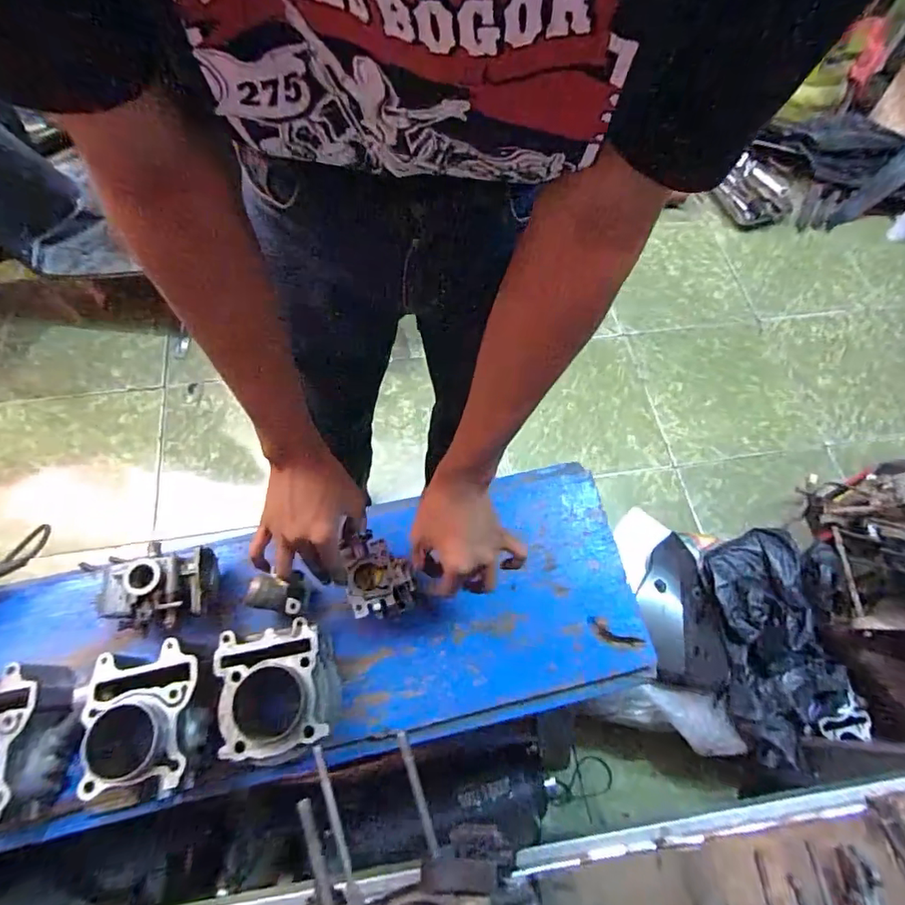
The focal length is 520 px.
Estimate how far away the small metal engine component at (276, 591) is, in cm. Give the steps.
Edge pixels: (245, 595), (308, 595)
Real size ≈ 7.0 cm
Apparent size = 308 - 245 = 63 px
Depth = focal length · real size / apparent size = 520 · 7.0 / 63 = 57.8 cm
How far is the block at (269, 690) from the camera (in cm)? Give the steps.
Edge pixels: (273, 628), (273, 766)
Real size ≈ 14.2 cm
Apparent size = 766 - 628 = 138 px
Depth = focal length · real size / apparent size = 520 · 14.2 / 138 = 53.5 cm
